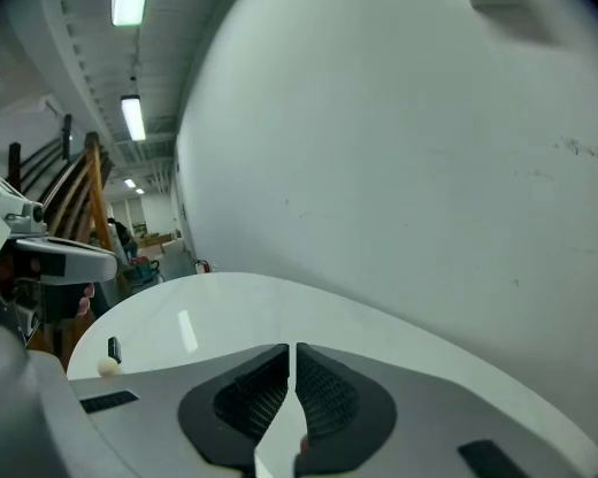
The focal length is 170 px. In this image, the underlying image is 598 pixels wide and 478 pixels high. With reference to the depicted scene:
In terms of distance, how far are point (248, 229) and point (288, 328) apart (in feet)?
1.780

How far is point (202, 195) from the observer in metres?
1.394

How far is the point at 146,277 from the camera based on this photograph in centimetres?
227.3

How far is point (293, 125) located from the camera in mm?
433

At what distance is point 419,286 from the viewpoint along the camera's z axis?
266 mm

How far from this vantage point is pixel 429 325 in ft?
0.824

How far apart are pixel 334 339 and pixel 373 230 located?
0.702 ft

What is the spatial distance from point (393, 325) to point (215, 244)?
137.3cm

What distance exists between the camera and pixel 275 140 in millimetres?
504

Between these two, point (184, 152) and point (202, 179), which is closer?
point (202, 179)

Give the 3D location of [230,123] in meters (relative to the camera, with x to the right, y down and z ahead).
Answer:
(-0.319, -0.558, 0.735)

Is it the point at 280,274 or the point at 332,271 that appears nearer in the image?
the point at 332,271

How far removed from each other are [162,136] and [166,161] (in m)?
1.149

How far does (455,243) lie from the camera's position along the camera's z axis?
0.705ft

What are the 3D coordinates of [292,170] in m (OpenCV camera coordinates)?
(-0.017, -0.189, 0.471)

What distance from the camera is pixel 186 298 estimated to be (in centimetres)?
42.3

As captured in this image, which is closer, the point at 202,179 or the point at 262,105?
the point at 262,105
